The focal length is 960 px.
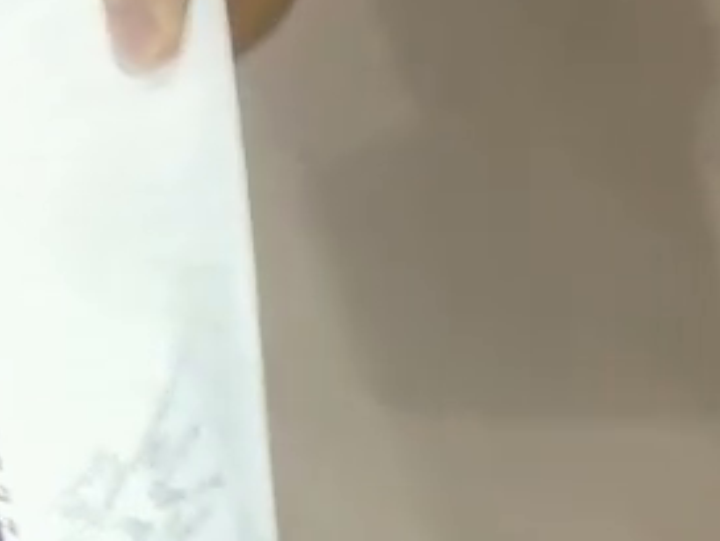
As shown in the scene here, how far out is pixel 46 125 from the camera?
167mm

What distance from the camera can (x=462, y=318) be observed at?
288 mm

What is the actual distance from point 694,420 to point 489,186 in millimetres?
85

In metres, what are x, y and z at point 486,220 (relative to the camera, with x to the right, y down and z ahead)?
(0.035, -0.014, 0.262)

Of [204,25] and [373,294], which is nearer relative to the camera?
[204,25]

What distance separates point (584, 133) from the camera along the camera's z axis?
0.227 meters

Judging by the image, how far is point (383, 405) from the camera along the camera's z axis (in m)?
0.338

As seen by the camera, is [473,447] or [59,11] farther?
[473,447]

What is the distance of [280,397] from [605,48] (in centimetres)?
21.5

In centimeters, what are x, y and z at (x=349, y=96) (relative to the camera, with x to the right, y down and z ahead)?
(-0.3, -4.9, 27.0)

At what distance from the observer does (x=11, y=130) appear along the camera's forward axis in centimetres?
17.0

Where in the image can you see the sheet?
(138, 413)

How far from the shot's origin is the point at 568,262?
25.1cm

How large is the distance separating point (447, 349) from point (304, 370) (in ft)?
0.247

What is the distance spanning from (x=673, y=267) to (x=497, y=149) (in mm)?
55

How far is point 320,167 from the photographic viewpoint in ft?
0.961

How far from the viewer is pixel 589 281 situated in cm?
25.0
